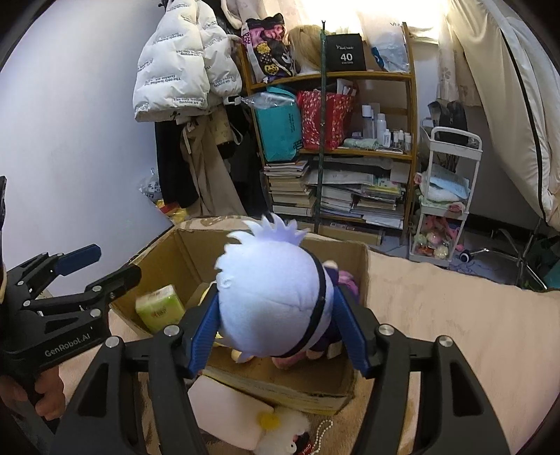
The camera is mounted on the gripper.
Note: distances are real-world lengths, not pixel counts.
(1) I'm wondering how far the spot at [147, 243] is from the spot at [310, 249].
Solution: approximately 49.0 inches
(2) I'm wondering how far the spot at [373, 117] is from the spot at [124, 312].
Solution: approximately 39.0 inches
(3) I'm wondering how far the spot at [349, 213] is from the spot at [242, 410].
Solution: approximately 36.9 inches
